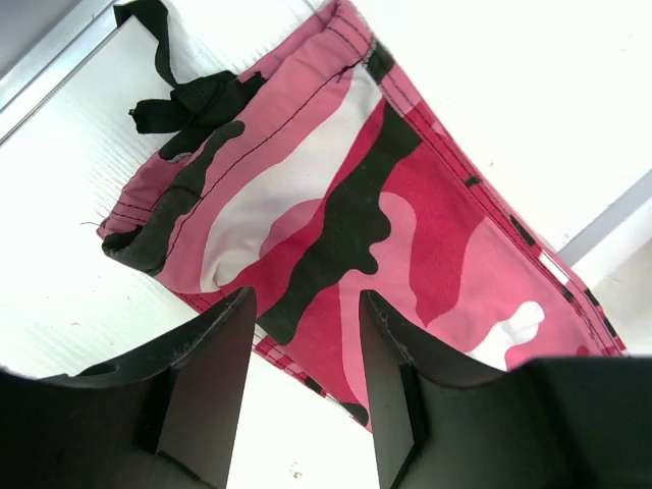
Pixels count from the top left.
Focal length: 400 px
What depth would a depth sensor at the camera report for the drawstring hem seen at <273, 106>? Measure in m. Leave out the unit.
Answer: 0.212
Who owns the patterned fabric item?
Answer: The photo can't tell me that
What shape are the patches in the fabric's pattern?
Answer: Irregular, wavy blobs, like camouflage
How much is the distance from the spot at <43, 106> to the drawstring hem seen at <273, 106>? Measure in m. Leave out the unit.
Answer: 0.117
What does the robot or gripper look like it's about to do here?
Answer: Possibly pick up or handle the fabric item
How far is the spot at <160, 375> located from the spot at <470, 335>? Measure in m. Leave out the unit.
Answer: 0.248
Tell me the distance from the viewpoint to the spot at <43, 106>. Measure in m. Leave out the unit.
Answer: 0.200
